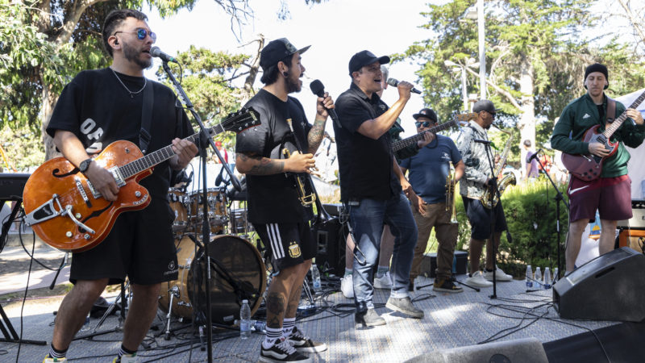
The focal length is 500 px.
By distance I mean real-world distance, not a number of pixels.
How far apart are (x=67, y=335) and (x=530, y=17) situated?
29.8 metres

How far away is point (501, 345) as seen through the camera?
2.09 meters

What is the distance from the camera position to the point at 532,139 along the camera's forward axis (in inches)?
990

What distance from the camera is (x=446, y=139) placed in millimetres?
6293

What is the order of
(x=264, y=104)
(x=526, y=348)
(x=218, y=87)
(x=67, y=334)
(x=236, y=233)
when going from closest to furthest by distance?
(x=526, y=348) → (x=67, y=334) → (x=264, y=104) → (x=236, y=233) → (x=218, y=87)

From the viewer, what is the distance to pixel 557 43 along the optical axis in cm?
2655

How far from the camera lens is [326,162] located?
47.3ft

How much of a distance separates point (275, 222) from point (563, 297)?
243 cm

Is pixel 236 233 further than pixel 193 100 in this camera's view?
No

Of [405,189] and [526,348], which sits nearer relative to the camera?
[526,348]

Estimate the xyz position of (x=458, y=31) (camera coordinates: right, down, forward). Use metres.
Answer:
(8.27, -9.16, 30.41)

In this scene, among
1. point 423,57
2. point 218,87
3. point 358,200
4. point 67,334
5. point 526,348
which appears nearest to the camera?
point 526,348

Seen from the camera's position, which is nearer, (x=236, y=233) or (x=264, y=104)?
(x=264, y=104)

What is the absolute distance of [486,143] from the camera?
5.59 meters

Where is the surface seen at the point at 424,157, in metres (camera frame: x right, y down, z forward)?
(1.27, -0.30, 6.20)

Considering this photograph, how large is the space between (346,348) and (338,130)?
70.7 inches

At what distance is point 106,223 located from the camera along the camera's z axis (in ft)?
8.67

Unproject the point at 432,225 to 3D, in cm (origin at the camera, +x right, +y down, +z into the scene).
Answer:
(135, 54, 614)

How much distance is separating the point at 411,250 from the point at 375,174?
0.82m

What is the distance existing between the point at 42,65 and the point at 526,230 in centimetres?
960

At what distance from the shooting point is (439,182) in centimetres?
611

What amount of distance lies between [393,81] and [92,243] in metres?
2.89

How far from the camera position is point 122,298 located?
4.50 meters
